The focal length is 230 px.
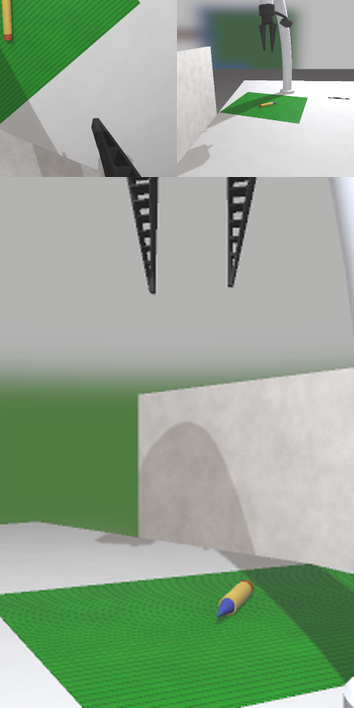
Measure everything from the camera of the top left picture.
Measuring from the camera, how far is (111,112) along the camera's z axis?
0.515 m

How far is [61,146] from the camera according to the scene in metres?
0.535

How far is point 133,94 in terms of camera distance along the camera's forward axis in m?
0.504

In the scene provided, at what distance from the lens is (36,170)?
832 mm

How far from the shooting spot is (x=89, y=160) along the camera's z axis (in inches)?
22.81
